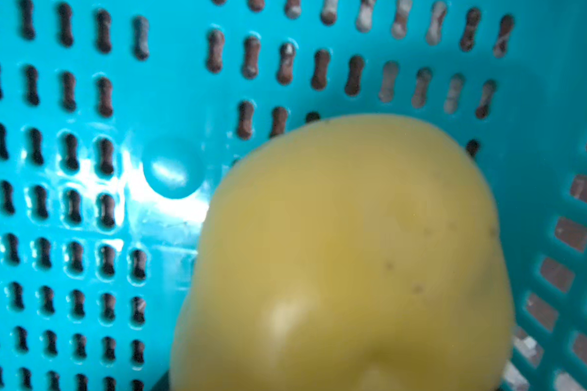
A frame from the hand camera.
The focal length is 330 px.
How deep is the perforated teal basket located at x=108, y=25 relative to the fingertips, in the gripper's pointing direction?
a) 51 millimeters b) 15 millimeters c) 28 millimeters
c)
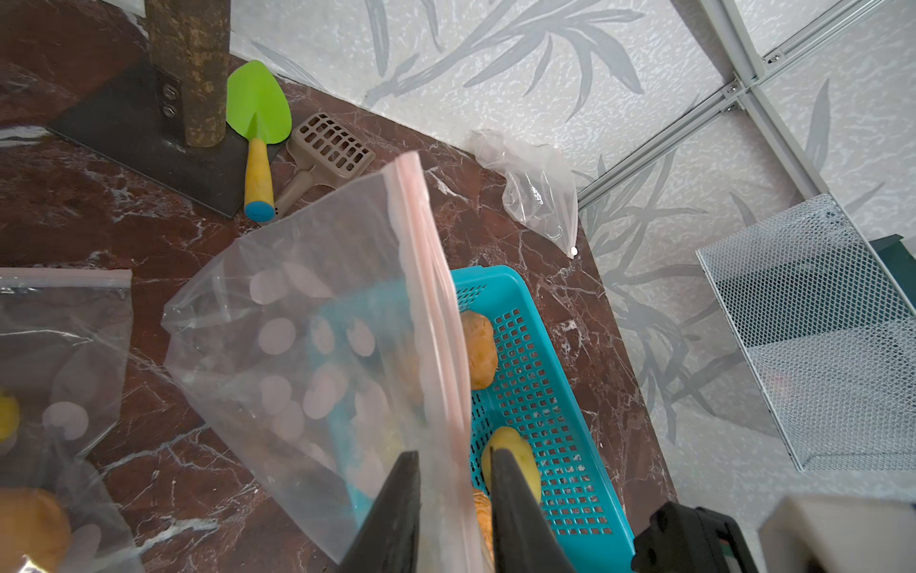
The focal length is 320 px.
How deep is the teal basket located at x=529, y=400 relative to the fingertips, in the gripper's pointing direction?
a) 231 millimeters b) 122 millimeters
a)
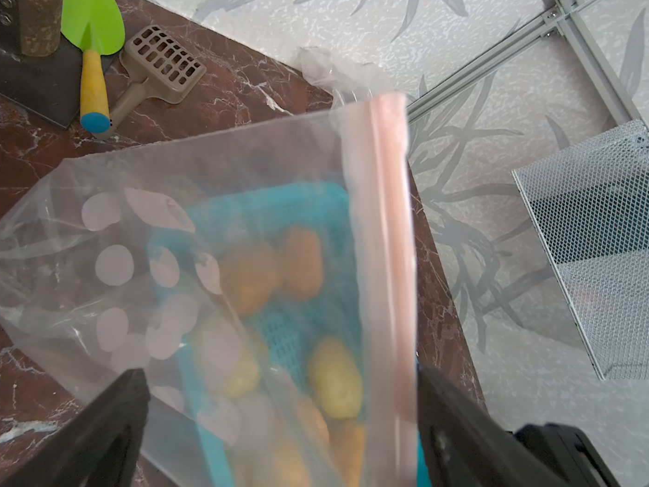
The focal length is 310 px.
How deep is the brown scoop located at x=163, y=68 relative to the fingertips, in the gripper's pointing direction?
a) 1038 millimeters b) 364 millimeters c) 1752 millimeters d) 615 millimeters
b)
